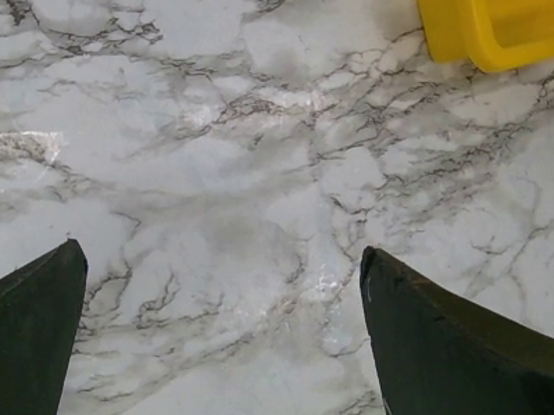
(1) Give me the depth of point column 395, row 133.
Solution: ~35.4 centimeters
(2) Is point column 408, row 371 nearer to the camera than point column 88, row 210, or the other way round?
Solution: point column 408, row 371
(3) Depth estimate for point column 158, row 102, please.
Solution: ~29.8 centimeters
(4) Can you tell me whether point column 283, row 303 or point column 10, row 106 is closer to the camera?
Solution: point column 10, row 106
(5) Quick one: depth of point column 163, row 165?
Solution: ~30.0 centimeters
